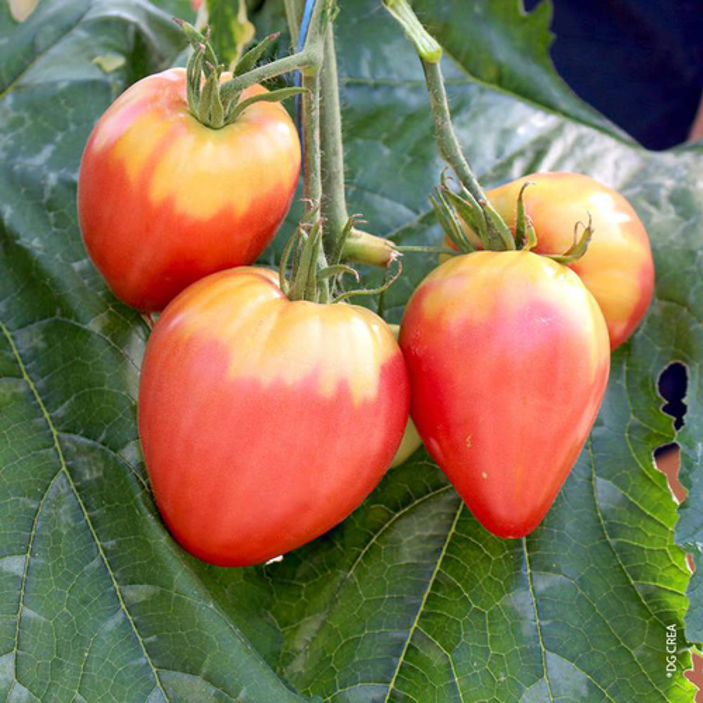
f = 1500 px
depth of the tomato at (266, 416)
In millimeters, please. 455
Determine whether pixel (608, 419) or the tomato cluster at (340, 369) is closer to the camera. tomato cluster at (340, 369)
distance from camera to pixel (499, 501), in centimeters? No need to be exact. 48
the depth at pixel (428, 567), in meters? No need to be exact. 0.57
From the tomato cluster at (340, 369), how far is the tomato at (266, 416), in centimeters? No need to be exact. 3
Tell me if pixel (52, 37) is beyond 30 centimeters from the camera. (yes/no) yes
